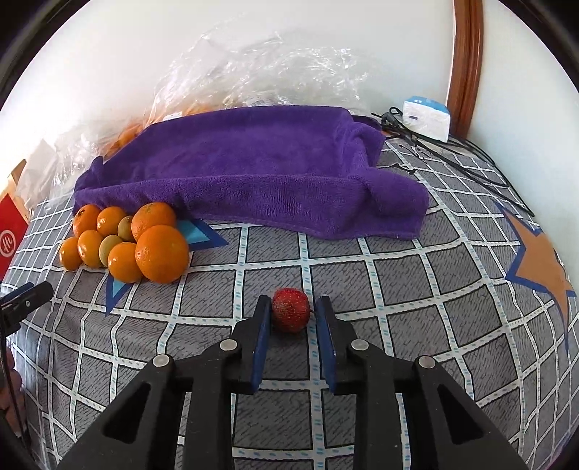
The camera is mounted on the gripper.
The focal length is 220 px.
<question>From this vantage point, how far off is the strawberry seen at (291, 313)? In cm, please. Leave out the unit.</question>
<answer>10.7</answer>
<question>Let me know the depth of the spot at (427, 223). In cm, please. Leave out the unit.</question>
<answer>16.0</answer>
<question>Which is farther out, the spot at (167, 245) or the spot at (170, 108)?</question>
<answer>spot at (170, 108)</answer>
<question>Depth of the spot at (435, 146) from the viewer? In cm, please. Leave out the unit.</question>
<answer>28.4</answer>
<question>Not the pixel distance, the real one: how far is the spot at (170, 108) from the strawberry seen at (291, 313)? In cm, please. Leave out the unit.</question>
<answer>45.4</answer>
